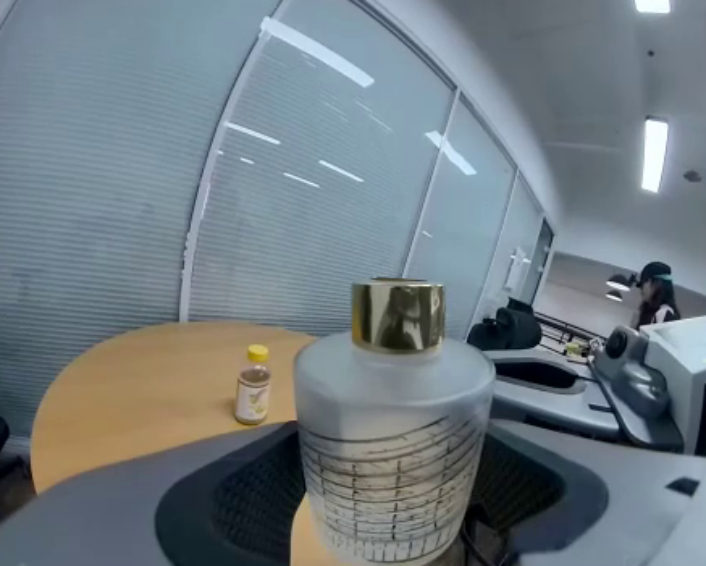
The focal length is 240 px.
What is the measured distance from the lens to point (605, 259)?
2482 mm

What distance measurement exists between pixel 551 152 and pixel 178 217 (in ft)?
11.95

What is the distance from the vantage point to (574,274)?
3.40 meters

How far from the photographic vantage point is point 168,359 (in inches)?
23.71

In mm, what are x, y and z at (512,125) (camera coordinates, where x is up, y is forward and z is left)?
(1477, 1738, -1382)

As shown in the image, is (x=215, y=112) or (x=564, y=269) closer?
(x=215, y=112)

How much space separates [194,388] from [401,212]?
1236 mm

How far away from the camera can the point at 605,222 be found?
245.9 centimetres

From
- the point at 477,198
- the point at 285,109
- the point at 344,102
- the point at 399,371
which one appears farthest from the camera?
the point at 477,198

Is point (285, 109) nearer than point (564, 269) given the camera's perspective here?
Yes

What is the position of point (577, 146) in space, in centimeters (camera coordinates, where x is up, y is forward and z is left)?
(156.9, 182.0, -234.2)

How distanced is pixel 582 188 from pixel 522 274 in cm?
196.6

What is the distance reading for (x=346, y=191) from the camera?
1138 mm

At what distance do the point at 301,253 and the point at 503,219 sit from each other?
1.89 meters

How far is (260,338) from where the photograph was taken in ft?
2.99

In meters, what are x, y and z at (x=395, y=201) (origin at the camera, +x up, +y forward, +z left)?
(0.451, 1.301, -0.222)

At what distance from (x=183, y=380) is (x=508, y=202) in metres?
2.56

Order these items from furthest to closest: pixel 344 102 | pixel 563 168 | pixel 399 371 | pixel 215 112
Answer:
pixel 563 168
pixel 344 102
pixel 215 112
pixel 399 371

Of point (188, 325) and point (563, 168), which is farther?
point (563, 168)

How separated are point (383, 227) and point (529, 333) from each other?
34.90 inches

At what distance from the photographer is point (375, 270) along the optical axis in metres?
1.35

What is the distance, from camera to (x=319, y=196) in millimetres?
1076

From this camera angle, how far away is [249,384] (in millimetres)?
453
